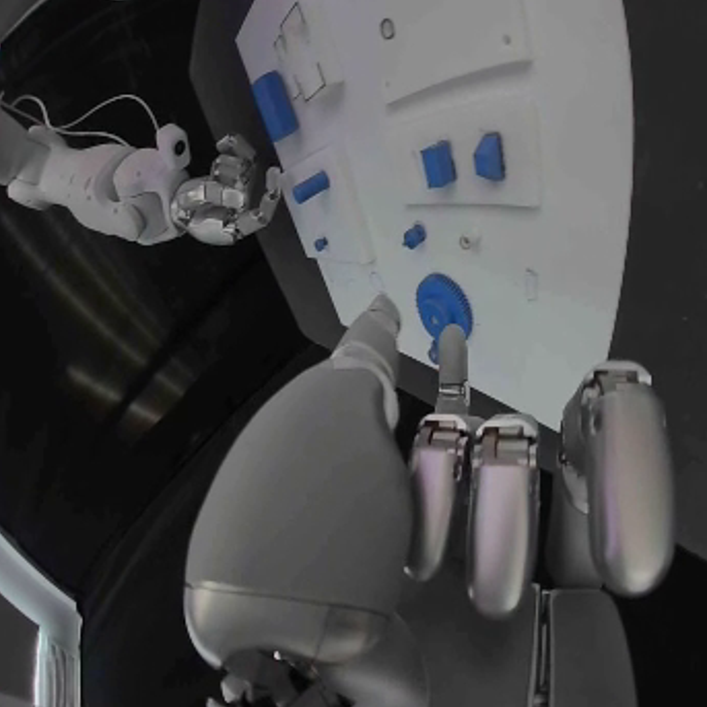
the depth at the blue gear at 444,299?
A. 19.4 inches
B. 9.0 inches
B.
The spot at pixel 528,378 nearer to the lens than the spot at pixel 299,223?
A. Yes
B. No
A.
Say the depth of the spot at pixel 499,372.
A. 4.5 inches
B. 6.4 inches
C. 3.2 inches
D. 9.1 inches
D.
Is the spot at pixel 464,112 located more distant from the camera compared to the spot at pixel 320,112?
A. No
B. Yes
A.
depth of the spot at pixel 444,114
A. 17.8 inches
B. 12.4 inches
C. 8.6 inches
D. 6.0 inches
D.
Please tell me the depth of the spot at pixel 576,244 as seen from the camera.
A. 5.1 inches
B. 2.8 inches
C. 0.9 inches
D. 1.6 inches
A.
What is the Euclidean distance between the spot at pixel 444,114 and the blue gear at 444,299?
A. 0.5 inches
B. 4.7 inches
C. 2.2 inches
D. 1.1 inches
B.
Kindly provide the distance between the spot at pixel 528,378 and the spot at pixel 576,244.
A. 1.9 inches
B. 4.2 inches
B.
